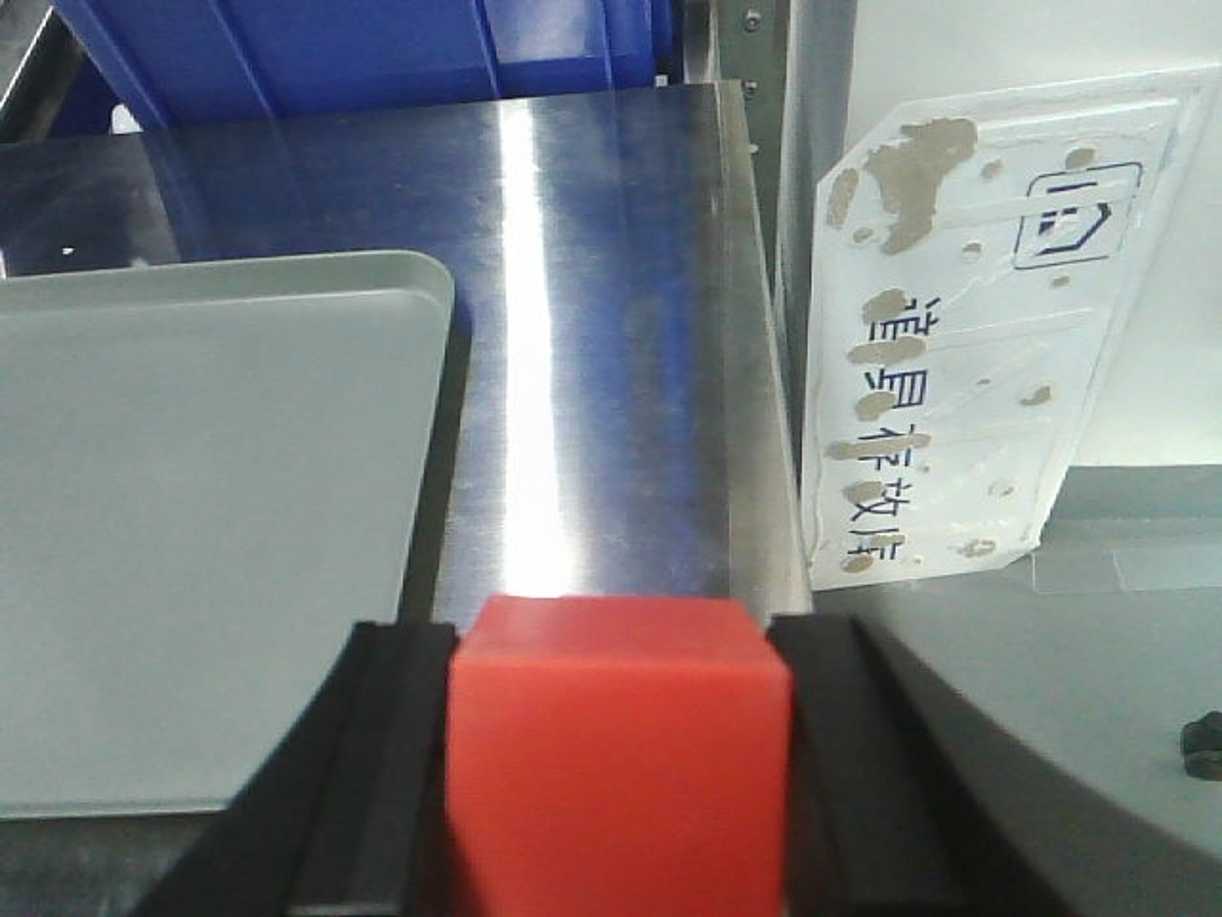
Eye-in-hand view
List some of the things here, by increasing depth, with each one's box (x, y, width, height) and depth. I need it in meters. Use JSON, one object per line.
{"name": "gray tray", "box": [0, 252, 454, 566], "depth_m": 0.365}
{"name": "blue plastic bin", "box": [55, 0, 617, 128], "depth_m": 0.537}
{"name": "white plastic sign", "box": [802, 67, 416, 521], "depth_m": 0.831}

